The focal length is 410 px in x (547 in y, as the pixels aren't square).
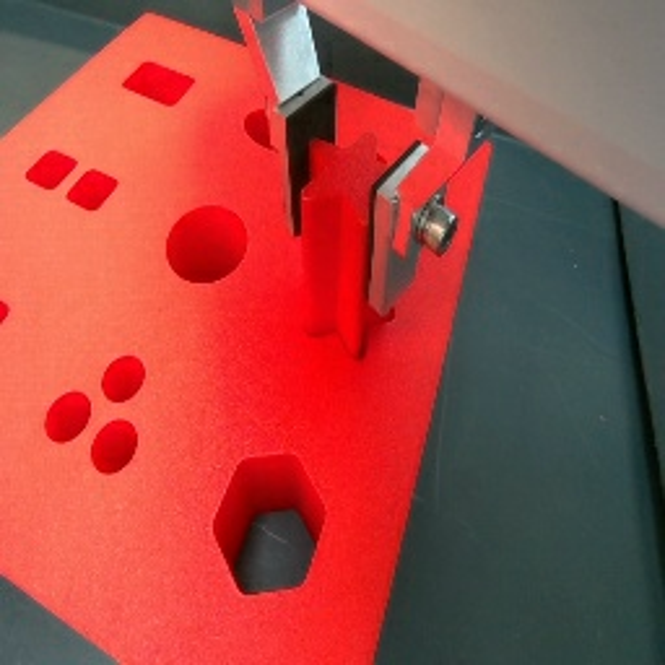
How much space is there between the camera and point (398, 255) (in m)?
0.122

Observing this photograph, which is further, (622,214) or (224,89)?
(622,214)

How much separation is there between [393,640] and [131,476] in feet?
0.365

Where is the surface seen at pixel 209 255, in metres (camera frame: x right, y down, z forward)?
(-0.057, -0.028, 0.197)

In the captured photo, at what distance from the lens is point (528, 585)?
0.173 meters

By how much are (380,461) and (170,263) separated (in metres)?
0.107

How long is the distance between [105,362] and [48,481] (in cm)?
3.5

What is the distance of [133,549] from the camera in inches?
4.88

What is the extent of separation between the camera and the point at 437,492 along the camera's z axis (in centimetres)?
18.8

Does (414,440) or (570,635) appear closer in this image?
(414,440)

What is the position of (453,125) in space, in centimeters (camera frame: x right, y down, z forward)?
(3.1, -3.8, 9.8)

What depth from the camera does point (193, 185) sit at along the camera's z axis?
19.0 cm

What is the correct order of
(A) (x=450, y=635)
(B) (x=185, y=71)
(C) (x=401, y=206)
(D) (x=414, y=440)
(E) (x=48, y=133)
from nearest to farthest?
(C) (x=401, y=206) → (D) (x=414, y=440) → (A) (x=450, y=635) → (E) (x=48, y=133) → (B) (x=185, y=71)

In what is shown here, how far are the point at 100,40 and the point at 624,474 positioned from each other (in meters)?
0.433

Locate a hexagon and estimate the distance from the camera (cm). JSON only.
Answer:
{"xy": [271, 523], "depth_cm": 17.5}

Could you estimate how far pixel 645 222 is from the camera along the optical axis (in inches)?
9.86

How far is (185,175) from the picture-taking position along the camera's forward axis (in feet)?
0.632

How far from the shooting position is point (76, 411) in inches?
5.77
